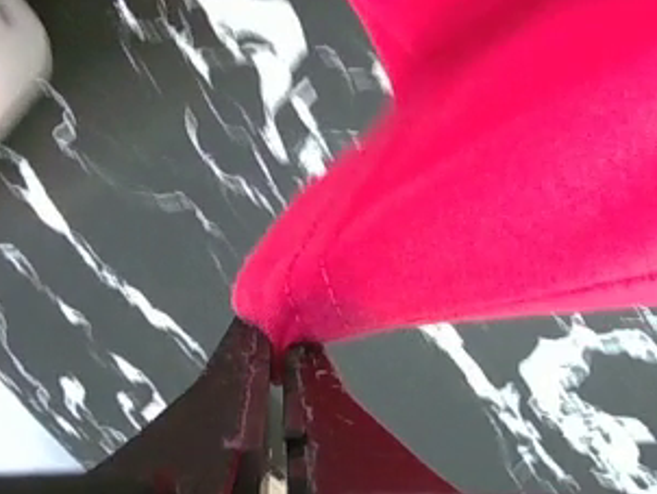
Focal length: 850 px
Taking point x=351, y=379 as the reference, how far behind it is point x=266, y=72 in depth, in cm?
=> 14.6 cm
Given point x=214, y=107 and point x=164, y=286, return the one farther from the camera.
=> point x=164, y=286
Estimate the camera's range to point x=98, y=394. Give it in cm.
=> 37.3 cm
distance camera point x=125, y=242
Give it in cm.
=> 31.6 cm
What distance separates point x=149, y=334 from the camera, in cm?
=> 33.8 cm
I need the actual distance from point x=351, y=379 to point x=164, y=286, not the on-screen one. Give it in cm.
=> 22.1 cm
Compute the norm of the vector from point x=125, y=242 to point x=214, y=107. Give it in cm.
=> 7.6 cm
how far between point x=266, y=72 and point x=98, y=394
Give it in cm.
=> 18.7 cm
